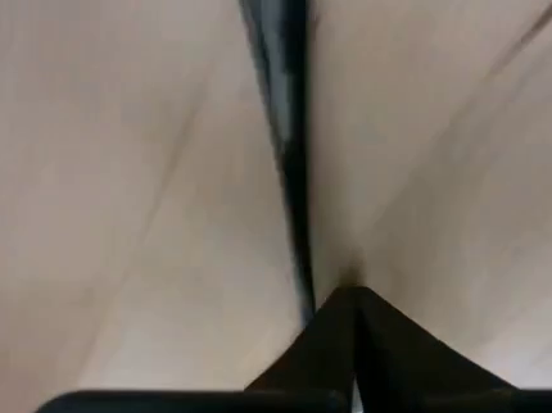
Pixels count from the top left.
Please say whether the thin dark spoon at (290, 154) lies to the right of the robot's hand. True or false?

false

